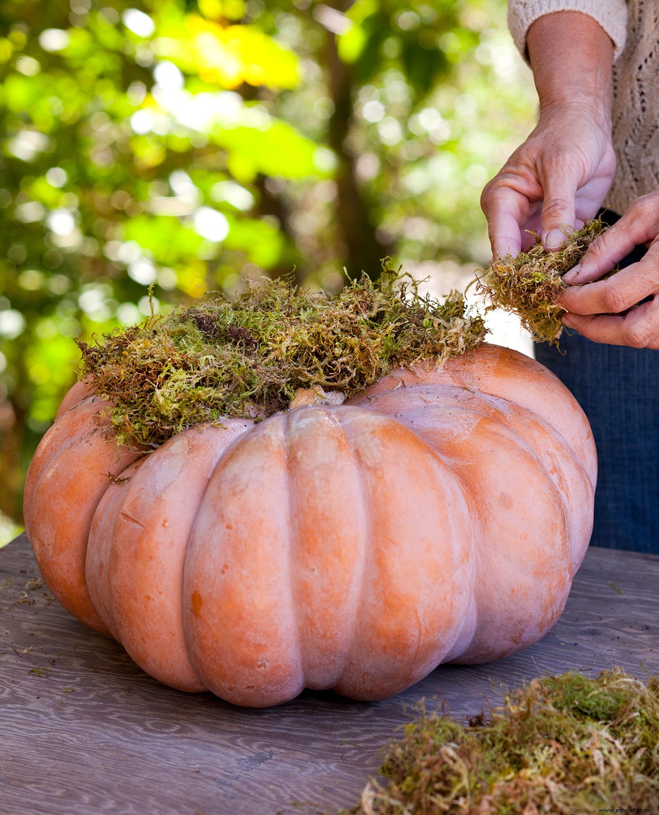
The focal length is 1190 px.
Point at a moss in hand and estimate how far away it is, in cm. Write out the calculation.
Location: (537, 282)
Edge pixels: (509, 311), (598, 218)
Size in pixels = √((598 - 509)² + (311 - 218)²) = 129 px
Actual size ≈ 9.1 cm
Depth = focal length × actual size / size in pixels = 1190 × 9.1 / 129 = 83.9 cm
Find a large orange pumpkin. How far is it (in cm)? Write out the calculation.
Location: (327, 532)
Edge pixels: (42, 564), (591, 499)
Size in pixels = √((591 - 42)² + (564 - 499)²) = 553 px
Actual size ≈ 35.5 cm
Depth = focal length × actual size / size in pixels = 1190 × 35.5 / 553 = 76.4 cm
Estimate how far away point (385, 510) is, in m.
0.734
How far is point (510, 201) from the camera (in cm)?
93.5
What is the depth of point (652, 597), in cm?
96.4
